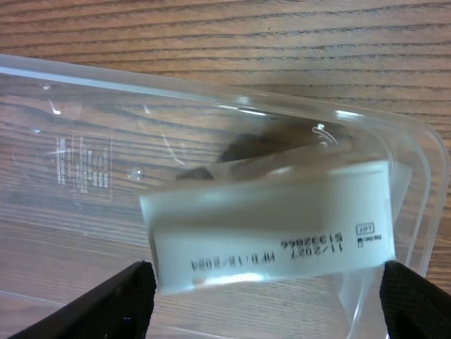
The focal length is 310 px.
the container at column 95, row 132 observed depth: 8.6 inches
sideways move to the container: left by 4.8 inches
